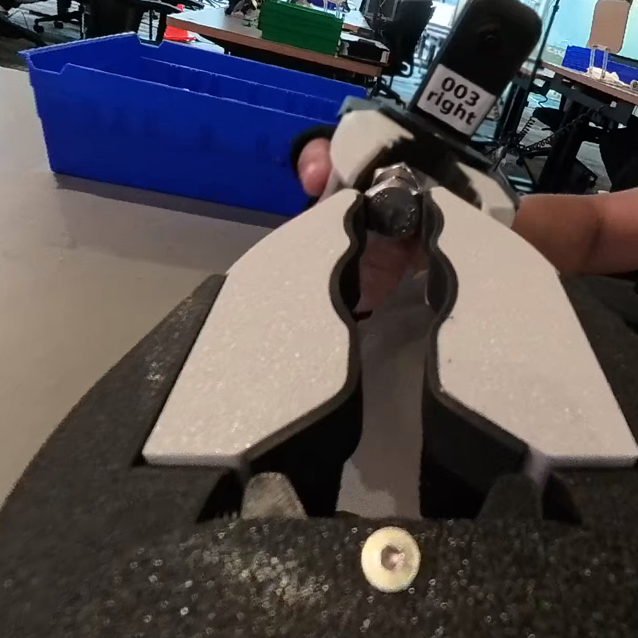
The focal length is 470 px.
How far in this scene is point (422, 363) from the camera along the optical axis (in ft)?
1.05

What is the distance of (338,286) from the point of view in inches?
3.70

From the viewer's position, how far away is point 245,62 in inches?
21.69

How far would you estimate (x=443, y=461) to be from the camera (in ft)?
0.26

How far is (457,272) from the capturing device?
0.299 ft

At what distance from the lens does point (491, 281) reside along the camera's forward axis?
88 mm

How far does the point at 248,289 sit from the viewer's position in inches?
3.72

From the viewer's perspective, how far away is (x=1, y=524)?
68 mm

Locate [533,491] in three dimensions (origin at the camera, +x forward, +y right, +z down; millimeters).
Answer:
(59, 27, 21)

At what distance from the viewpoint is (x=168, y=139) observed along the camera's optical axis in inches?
16.32
